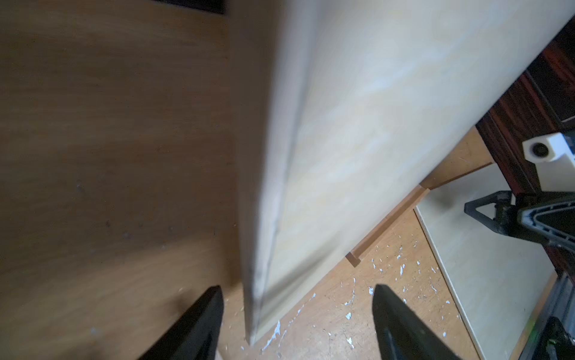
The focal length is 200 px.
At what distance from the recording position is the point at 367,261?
310 millimetres

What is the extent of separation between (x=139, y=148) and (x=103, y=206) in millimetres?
67

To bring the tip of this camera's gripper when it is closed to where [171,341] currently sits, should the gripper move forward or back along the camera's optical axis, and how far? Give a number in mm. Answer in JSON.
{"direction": "back", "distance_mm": 31}

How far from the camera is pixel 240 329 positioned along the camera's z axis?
21.2 centimetres

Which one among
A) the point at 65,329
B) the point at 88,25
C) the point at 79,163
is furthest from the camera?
the point at 88,25

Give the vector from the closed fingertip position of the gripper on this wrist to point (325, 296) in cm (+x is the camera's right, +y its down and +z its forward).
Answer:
(4.0, 8.9, 16.8)

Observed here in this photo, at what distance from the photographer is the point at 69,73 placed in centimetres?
22.8

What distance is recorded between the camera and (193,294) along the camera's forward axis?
20.6cm

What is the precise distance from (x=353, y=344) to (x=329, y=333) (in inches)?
1.49

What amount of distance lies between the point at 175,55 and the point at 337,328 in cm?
41.5

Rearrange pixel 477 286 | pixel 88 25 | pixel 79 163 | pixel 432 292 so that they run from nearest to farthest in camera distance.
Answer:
pixel 79 163 < pixel 88 25 < pixel 432 292 < pixel 477 286

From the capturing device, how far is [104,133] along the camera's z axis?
222mm

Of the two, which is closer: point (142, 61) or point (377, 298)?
point (377, 298)

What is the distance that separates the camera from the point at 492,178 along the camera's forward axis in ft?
1.920

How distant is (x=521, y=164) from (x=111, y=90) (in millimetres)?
984

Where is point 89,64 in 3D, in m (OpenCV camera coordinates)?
(-0.245, -0.131, 0.240)

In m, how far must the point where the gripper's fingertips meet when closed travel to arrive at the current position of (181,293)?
0.165

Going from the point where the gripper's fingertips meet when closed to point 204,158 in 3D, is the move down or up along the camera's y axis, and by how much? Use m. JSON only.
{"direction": "up", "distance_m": 0.078}

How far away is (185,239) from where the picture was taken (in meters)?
0.219

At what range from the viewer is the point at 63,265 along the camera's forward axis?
0.574ft

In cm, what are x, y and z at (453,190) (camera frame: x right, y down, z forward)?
(37.1, 1.8, 47.1)

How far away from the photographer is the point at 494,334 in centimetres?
37.2

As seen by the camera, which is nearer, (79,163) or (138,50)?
(79,163)

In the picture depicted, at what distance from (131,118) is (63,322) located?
0.192 metres

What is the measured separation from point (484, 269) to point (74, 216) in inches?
26.08

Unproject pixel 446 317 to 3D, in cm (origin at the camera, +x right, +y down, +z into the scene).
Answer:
(25.7, 21.4, 34.0)

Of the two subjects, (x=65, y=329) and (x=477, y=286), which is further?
(x=477, y=286)
